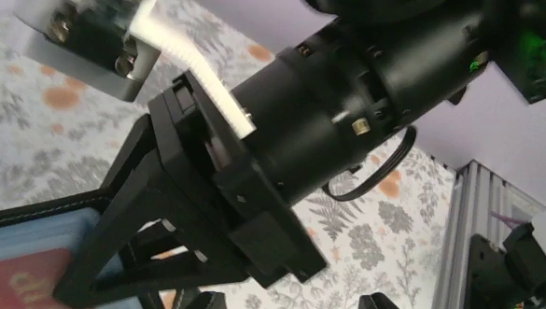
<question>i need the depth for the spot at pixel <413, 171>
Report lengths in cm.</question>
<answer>70.4</answer>
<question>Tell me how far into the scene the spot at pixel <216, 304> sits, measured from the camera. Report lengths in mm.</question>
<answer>91</answer>
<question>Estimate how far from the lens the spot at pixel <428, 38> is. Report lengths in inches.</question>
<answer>5.9</answer>
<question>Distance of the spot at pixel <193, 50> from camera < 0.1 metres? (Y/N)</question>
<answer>N</answer>
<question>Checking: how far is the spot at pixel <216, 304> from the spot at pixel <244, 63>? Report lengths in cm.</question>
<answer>66.0</answer>
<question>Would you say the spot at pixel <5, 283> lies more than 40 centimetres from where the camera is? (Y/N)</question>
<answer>N</answer>
